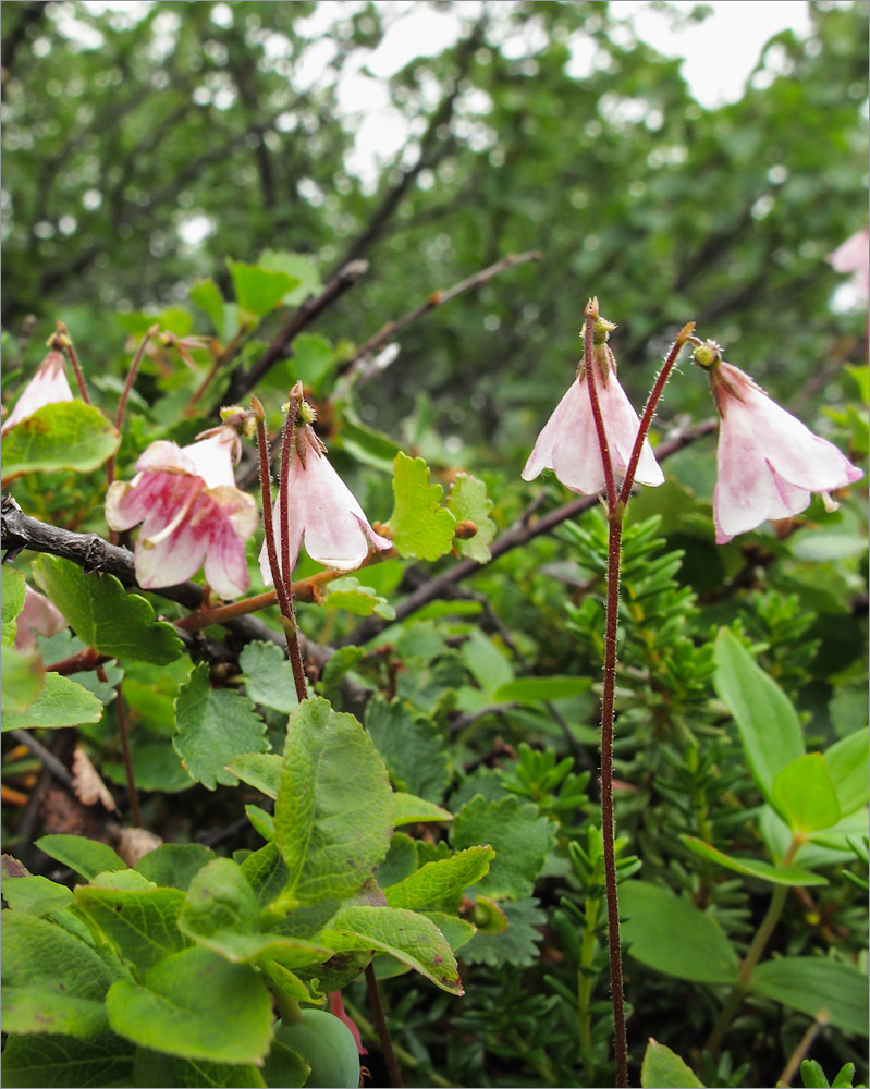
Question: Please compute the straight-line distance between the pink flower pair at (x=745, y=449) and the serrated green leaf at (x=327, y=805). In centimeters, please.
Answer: 4.4

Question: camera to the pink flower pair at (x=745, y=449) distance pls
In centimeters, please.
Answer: 9.0

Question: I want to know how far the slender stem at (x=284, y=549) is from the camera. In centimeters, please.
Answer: 8.1

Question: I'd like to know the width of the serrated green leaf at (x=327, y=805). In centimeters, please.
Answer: 0.7

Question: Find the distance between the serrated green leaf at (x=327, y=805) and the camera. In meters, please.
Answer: 0.072

